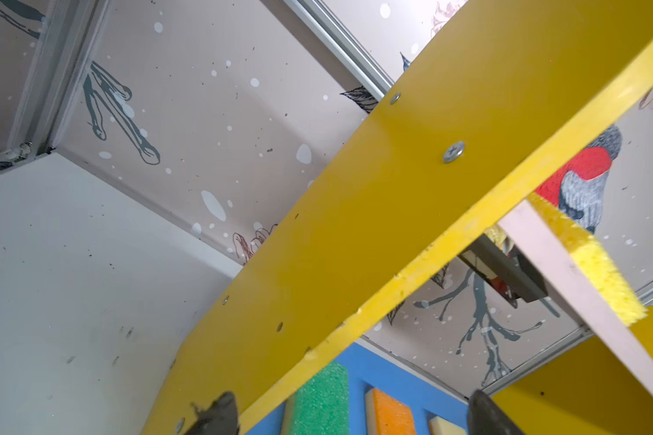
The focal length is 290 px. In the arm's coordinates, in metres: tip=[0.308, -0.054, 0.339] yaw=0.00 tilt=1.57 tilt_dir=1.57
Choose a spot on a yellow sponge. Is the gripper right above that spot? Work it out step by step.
Yellow sponge: at (583, 247)
Spot straight below the gripper: below the image
Gap right in the image: about 0.076 m
Gap up in the image: about 0.065 m
Image right, in the arm's axes = (cos(yaw), sin(yaw)) = (cos(0.00), sin(0.00)) = (1.000, 0.000)
Image up, in the arm's axes = (-sin(yaw), cos(yaw)) = (0.000, 1.000)
Move = gap right * image right + gap up * image up = 0.076 * (1.000, 0.000) + 0.065 * (0.000, 1.000) = (0.076, 0.065) m
Target = tip + move = (0.308, -0.054) + (0.076, 0.065) = (0.384, 0.011) m
Length of the move = sqrt(0.076^2 + 0.065^2) = 0.100 m
Lined up (within 0.02 m)? 0.100 >= 0.02, so no
